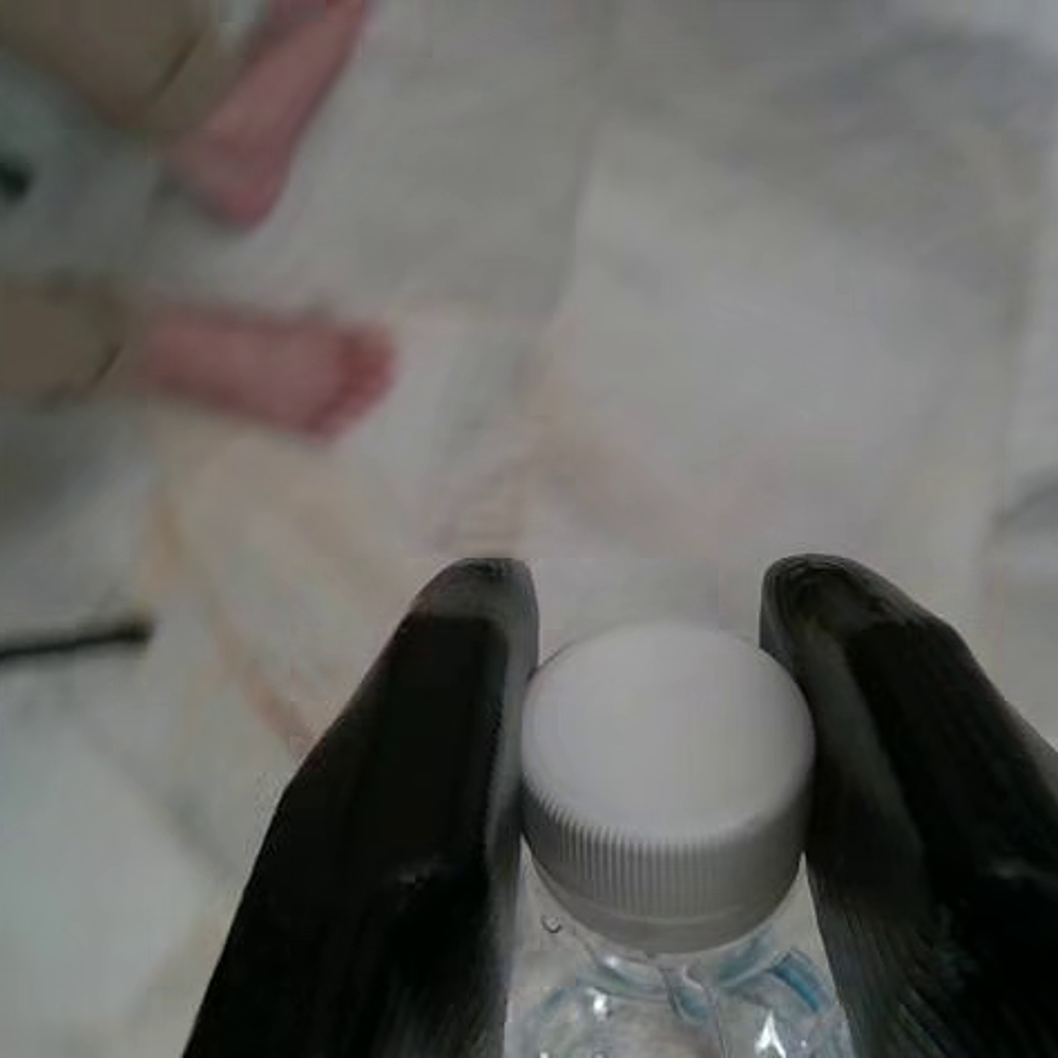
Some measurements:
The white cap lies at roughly eight centimetres from the camera.
